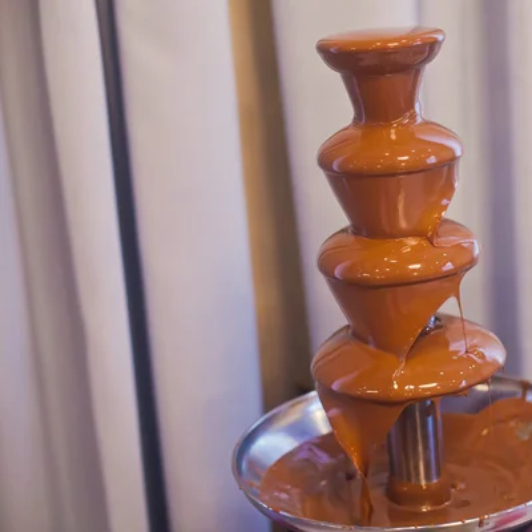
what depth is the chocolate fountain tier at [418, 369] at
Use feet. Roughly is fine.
4 feet.
